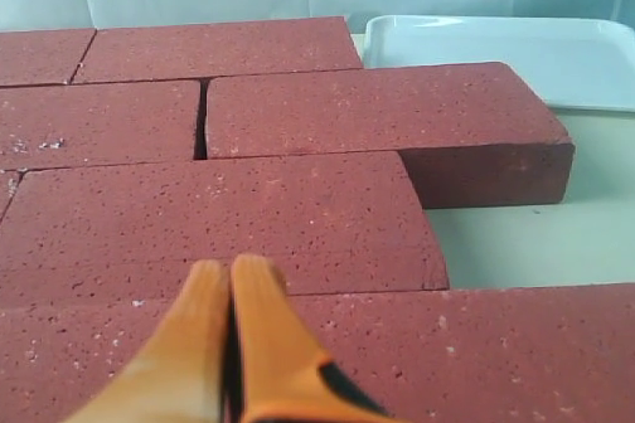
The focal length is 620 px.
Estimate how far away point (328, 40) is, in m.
0.54
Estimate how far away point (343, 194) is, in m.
0.36
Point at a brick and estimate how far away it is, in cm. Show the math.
Location: (478, 140)
Opposite edges: (207, 146), (565, 131)
Size in the image = √((565 - 207)² + (146 - 131)²) = 358 px
Actual size ≈ 23.1 cm
Depth = focal length × actual size / size in the image = 620 × 23.1 / 358 = 40.0 cm
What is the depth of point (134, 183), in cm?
38.0
